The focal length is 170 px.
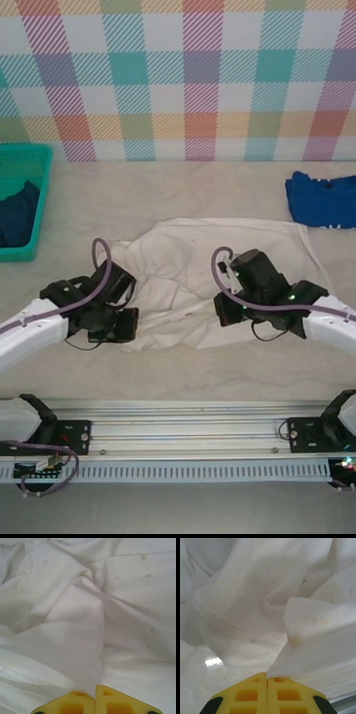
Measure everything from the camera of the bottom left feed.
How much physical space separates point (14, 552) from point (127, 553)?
19.6cm

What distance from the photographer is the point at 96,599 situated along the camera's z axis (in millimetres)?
186

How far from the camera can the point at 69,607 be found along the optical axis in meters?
0.19

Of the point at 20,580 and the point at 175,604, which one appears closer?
the point at 175,604

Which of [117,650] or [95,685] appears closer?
[95,685]

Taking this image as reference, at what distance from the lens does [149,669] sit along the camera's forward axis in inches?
7.20

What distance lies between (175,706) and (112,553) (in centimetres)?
19.9

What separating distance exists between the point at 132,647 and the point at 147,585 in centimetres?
7.6

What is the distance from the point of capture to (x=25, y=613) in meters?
0.23

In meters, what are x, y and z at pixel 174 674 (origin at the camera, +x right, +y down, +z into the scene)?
(0.094, 0.052, 0.173)

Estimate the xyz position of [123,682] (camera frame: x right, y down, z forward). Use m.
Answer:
(0.042, 0.067, 0.190)

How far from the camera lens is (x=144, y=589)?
0.654ft

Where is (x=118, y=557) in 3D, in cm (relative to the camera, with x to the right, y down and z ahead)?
(4.0, -8.9, 21.8)

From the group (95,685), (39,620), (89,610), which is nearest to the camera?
(95,685)

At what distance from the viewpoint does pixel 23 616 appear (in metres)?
0.23

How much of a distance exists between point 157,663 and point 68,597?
12.5 cm

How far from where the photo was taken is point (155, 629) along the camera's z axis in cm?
18.7

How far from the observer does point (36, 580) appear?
22.5cm

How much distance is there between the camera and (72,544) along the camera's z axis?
24.7 cm

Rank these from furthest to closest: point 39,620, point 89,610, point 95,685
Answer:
point 39,620, point 89,610, point 95,685

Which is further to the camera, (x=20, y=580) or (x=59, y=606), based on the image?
(x=20, y=580)

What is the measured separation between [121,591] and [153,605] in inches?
1.71

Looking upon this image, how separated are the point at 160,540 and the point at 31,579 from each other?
172 mm
